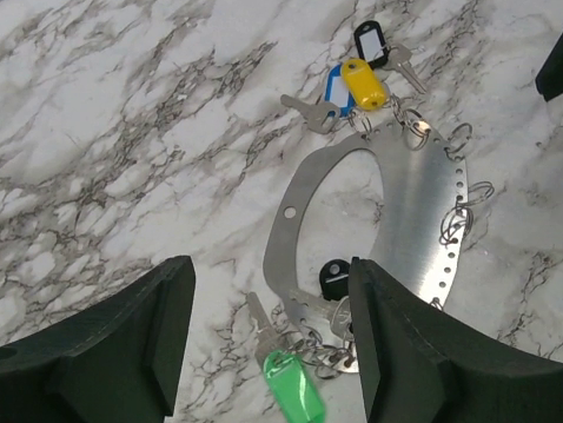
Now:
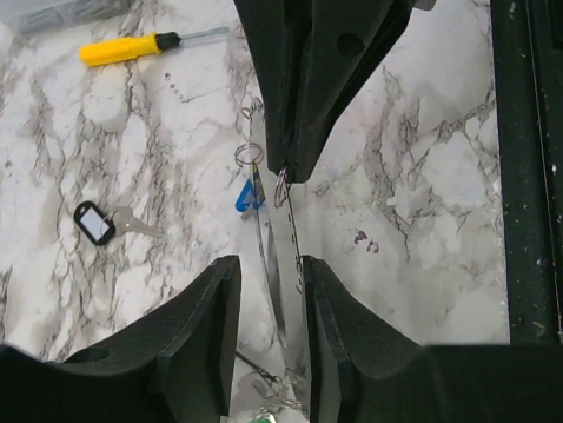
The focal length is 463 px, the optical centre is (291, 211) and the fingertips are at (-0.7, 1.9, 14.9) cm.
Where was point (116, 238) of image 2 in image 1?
[381, 70]
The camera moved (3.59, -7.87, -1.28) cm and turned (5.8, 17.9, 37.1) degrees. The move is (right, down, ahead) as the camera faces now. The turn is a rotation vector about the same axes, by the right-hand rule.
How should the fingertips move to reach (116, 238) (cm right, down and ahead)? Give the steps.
Same point in image 1: (381, 70)
Lens distortion: small
With the camera's turn undone = (381, 70) rotated by (-5.8, -17.9, -37.1) degrees = (157, 135)
Parallax in y = 135 - 238 = -103 px
Pixels from centre = 135 - 211 = -76 px
Depth = (focal length * move down - pixels from centre * move ahead) / parallax = (463 * (-7.87) - (-76) * (-1.28)) / (-103) = (-3643.81 - 97.28) / (-103) = -3741.09 / (-103) = 36.3 cm
Right of the camera = (x - centre x) * depth / focal length = (116 - 291) * 36.3 / 463 = -13.7 cm
Down from the camera = (y - centre y) * depth / focal length = (238 - 211) * 36.3 / 463 = 2.1 cm
Offset = (right, down, depth) - fingertips = (-13.7, 2.1, 36.3) - (-0.7, 1.9, 14.9) = (-13.0, 0.2, 21.4) cm
Between the fingers? no
